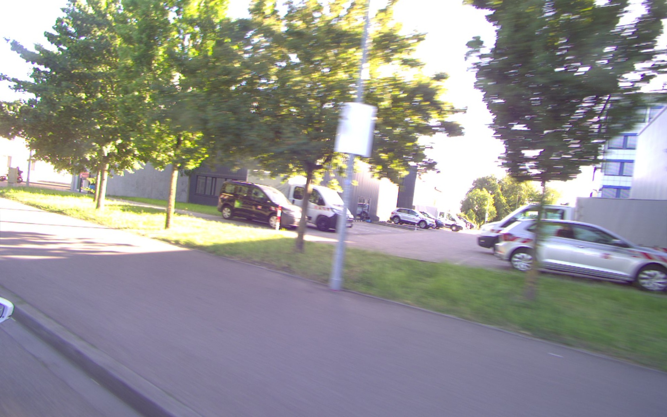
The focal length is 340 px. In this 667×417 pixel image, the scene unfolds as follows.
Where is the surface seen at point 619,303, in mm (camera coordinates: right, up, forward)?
(5039, -1456, 6076)

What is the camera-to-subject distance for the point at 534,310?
17.3ft

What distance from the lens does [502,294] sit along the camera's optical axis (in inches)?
236

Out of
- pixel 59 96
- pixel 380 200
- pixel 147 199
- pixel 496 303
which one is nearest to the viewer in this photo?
pixel 496 303

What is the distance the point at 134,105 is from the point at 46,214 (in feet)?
17.1

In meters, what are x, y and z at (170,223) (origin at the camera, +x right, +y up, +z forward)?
(-5.14, -0.16, 10.72)

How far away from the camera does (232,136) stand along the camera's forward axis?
597 cm

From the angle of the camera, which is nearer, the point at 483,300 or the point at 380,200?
the point at 483,300

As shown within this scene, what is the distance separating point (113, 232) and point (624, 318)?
1139 centimetres

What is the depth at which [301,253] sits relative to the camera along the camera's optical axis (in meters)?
7.87

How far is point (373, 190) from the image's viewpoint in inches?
1297

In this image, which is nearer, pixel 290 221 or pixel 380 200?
pixel 290 221

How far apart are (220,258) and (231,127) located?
2.98m

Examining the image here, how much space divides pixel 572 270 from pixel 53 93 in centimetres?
1498

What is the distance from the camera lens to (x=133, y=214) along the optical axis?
13056mm

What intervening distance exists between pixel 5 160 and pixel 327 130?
51137 millimetres

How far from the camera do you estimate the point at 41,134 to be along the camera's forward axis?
34.8ft

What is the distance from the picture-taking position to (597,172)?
497cm

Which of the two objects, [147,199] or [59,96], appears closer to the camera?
[59,96]

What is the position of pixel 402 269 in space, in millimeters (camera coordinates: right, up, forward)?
(1536, -1133, 7797)

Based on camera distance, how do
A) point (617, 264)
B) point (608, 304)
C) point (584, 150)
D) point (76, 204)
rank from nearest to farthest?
point (584, 150) < point (608, 304) < point (617, 264) < point (76, 204)

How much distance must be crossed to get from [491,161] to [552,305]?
2.46 meters

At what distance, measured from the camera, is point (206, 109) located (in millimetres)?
6281
